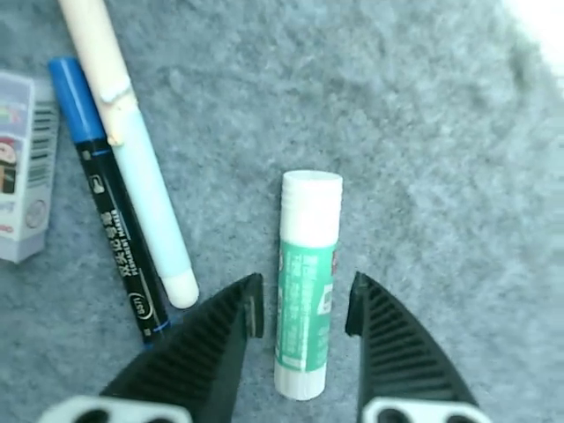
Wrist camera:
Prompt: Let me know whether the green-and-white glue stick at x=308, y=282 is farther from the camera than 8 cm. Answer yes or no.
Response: Yes.

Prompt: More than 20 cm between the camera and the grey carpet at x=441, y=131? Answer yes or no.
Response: No.

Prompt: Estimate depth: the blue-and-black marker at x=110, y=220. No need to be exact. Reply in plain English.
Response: From the lens, the blue-and-black marker at x=110, y=220 is about 13 cm away.

